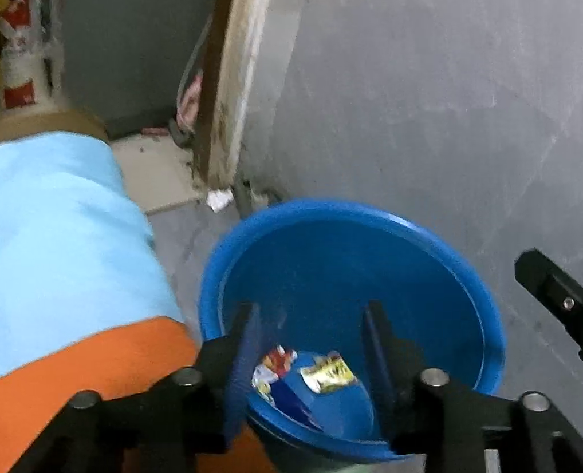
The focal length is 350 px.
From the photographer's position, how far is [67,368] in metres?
0.093

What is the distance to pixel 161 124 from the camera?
3.634 ft

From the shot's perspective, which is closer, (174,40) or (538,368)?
(538,368)

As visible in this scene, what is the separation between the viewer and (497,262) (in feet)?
1.692

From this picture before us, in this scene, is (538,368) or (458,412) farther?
(538,368)

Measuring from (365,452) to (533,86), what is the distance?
1.638 ft

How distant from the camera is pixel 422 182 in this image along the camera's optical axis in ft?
1.949

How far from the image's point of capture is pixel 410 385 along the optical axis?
3.10 inches

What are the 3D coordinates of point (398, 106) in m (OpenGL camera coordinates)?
(0.193, 0.234, -0.584)

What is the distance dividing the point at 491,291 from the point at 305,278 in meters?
0.353

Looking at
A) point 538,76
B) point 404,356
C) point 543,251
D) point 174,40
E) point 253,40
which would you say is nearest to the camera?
point 404,356

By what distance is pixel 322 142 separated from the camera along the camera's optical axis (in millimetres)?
772

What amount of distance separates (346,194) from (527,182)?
1.312 ft

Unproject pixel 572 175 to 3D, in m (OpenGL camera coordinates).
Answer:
(0.397, 0.082, -0.374)

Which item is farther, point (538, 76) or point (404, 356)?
point (538, 76)

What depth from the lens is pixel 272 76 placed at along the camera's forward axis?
78.3 cm

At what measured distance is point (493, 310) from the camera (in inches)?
11.35

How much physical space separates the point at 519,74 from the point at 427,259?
1.047 ft

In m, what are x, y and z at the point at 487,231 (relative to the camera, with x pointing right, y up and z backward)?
(0.324, 0.005, -0.517)

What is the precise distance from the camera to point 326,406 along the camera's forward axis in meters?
0.458

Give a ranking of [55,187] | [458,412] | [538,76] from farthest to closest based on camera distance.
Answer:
[538,76] > [55,187] > [458,412]

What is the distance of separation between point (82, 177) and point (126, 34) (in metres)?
0.931

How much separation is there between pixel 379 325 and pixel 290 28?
78.3 cm
